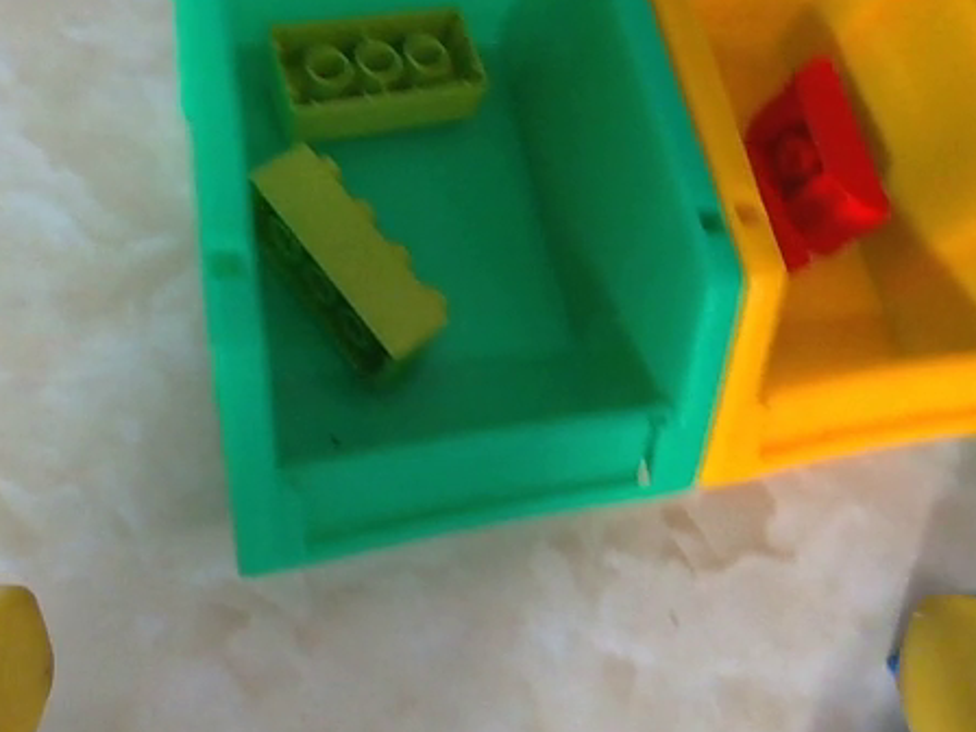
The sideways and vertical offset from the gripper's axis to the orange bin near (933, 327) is 6.0 inches to the right and 2.1 inches down.
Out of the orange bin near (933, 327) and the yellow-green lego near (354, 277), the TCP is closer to the yellow-green lego.
